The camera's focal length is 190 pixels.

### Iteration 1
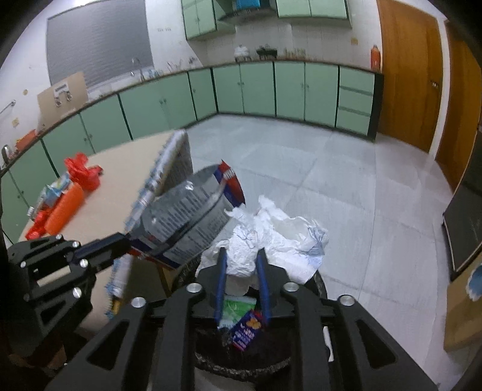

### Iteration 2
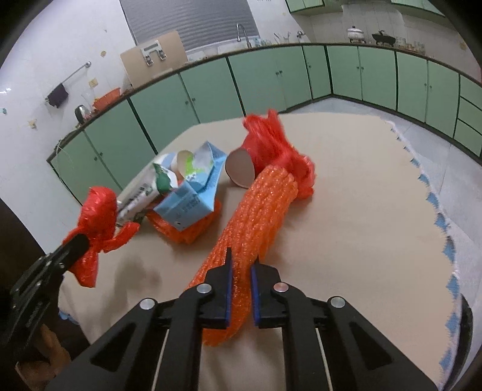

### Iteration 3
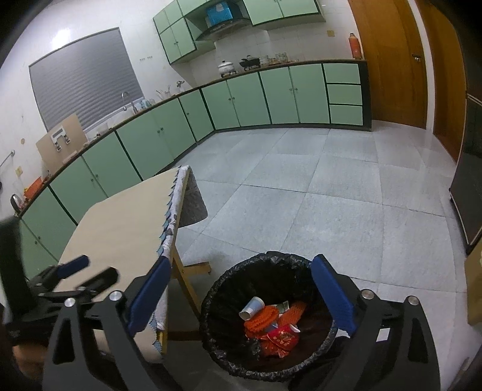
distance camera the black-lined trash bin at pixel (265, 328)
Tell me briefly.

Its depth is about 19.0 inches.

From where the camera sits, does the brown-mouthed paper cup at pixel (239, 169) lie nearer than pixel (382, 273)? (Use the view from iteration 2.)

No.

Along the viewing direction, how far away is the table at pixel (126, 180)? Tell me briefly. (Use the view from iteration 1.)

13.5 inches.

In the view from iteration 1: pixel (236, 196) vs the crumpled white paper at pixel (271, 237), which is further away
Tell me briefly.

Probably pixel (236, 196).

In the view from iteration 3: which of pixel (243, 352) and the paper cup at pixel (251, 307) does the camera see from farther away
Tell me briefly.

The paper cup at pixel (251, 307) is further away.

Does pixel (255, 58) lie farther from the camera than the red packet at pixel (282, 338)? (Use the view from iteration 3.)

Yes.

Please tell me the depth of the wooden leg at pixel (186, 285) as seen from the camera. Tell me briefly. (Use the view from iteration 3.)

About 21.1 inches from the camera.

